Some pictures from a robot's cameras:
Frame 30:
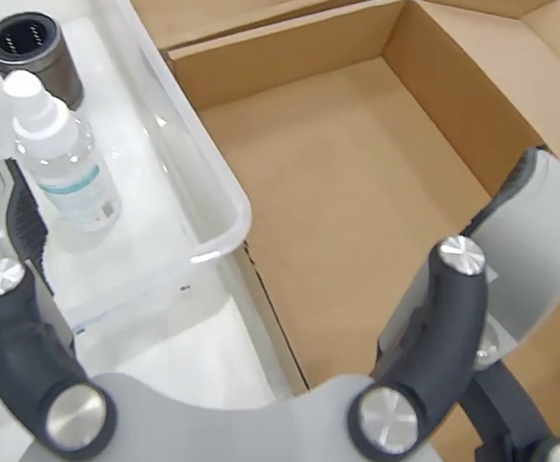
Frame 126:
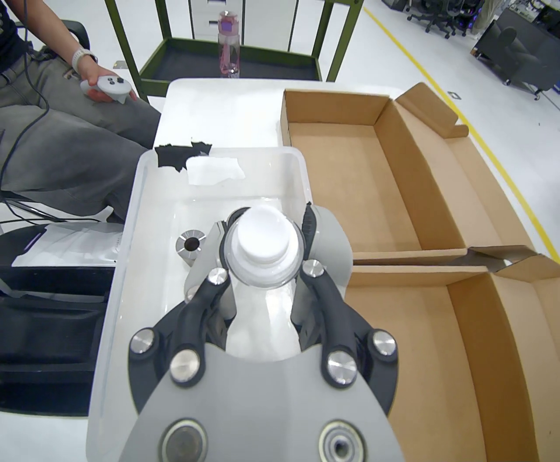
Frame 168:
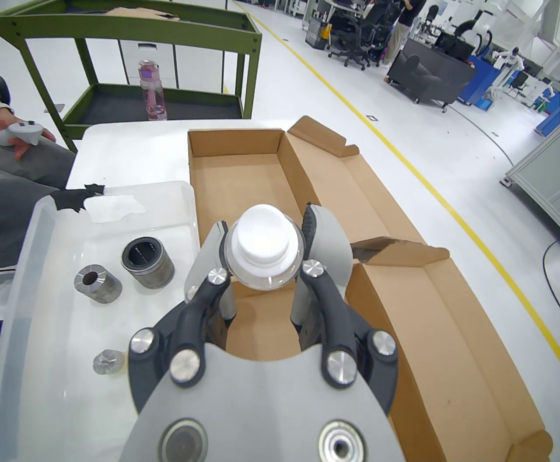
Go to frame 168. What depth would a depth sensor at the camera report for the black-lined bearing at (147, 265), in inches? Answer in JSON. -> {"result_in": 10.2}
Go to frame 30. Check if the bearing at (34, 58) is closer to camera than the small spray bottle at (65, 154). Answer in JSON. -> {"result": false}
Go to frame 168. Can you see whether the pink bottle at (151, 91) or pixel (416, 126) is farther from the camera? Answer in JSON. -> {"result": "pixel (416, 126)"}
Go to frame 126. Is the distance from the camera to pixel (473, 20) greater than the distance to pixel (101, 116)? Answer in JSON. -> {"result": true}
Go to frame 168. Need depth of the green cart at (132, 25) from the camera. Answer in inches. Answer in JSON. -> {"result_in": 19.5}
